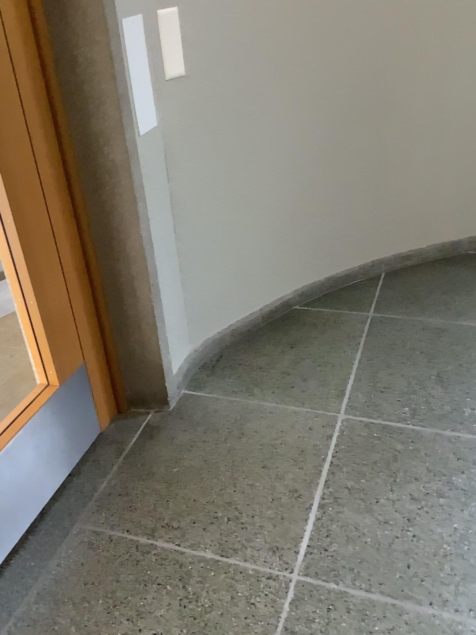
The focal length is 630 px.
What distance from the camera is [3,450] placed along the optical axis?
1.77 meters

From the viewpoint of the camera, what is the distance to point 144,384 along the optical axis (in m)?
2.30

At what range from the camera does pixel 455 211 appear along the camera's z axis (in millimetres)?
3213

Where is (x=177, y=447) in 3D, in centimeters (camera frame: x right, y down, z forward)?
(-21, 45, 218)

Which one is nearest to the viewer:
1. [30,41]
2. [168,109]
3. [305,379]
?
[30,41]

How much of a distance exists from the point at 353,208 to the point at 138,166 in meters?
1.31

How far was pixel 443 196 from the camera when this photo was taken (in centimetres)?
314

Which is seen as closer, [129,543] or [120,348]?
[129,543]

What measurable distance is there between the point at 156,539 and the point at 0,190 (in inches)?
42.0

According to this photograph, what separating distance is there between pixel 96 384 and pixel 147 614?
84cm

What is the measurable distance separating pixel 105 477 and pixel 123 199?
2.96 feet

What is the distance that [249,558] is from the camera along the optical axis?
1.75 metres

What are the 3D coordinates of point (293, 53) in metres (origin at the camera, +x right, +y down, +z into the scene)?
(0.21, -1.02, 2.44)

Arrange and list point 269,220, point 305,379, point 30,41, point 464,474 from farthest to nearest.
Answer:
point 269,220 > point 305,379 > point 464,474 > point 30,41

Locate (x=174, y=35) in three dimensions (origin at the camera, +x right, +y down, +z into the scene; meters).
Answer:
(-0.21, -0.92, 2.05)

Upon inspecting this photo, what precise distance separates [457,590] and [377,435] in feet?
2.02

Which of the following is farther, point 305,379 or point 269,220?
point 269,220

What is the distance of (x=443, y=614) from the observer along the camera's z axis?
1.57m

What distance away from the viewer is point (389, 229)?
312 cm

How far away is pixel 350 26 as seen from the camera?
100 inches

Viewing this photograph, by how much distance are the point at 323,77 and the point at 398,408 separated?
1.35 meters

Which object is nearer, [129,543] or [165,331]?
[129,543]

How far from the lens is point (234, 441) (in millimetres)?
2185
